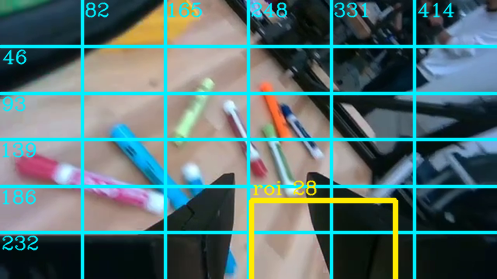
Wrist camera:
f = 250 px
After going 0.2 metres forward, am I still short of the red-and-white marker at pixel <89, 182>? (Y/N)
N.
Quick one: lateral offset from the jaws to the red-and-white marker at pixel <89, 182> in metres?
0.146 metres to the left.
